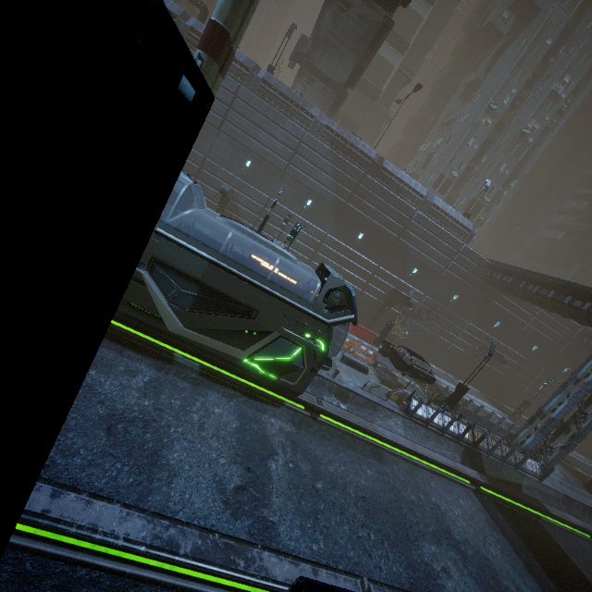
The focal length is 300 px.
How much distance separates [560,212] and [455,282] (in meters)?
40.7

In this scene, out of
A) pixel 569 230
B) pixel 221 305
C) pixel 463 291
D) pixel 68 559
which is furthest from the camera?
pixel 569 230

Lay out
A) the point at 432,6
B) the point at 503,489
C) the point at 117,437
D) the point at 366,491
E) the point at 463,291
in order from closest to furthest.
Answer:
the point at 117,437 → the point at 366,491 → the point at 503,489 → the point at 463,291 → the point at 432,6

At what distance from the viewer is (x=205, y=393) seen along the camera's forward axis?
10.6m

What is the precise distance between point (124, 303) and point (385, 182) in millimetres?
23887

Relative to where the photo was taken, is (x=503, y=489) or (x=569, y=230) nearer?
(x=503, y=489)

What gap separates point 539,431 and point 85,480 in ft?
79.4

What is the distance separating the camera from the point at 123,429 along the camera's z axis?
7.75 meters

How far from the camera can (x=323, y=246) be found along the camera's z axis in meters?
27.3

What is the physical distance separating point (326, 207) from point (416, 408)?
58.7ft

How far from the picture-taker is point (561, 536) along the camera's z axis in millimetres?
16047

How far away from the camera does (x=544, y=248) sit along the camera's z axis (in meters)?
51.7

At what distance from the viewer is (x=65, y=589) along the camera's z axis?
4.68 metres

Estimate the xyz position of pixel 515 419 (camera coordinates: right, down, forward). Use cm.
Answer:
(2196, 1235, 2959)

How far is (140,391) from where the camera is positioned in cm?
911

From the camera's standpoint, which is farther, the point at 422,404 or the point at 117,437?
the point at 422,404

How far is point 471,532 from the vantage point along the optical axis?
12.0 meters

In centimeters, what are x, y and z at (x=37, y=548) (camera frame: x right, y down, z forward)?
(-429, 420, 491)

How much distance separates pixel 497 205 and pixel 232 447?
1968 inches

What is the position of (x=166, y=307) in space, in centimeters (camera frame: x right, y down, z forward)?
(-426, 38, 971)

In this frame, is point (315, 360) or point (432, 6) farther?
point (432, 6)

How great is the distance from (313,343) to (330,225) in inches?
723

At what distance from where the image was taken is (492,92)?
122ft
